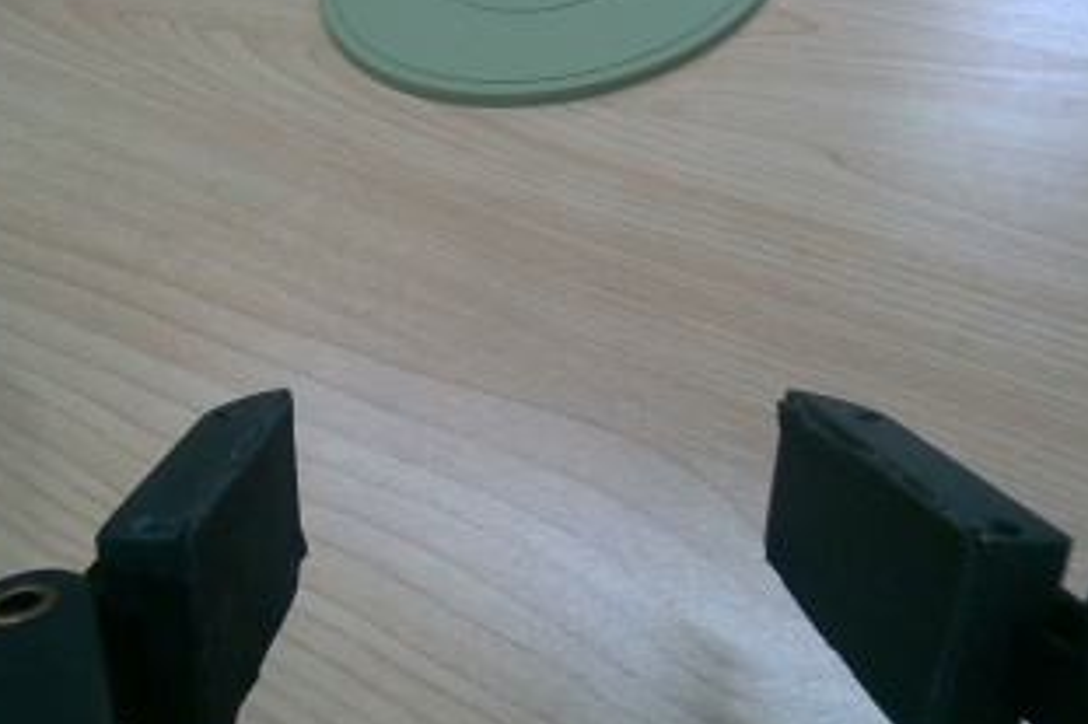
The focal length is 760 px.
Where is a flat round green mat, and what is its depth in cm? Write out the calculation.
Position in the image: (544, 29)
Edges: (337, 43), (715, 43)
Size in the image = 715 - 337 = 378 px
Physical size: about 12.0 cm
Depth = focal length * physical size / size in the image = 760 * 12.0 / 378 = 24.1 cm
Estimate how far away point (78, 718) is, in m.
0.052
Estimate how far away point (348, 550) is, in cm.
16.6
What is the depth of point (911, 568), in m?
0.075
